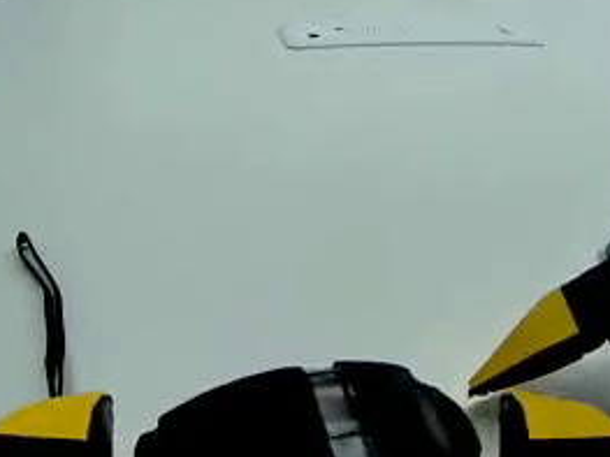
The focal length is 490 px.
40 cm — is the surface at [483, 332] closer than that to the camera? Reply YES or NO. YES.
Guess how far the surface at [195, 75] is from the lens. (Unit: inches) 15.1 in.
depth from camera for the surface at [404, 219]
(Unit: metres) 0.262 m.
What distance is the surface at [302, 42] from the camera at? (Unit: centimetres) 43.5 cm.
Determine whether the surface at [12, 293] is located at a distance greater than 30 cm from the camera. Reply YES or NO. NO.
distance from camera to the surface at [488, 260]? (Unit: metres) 0.240 m.
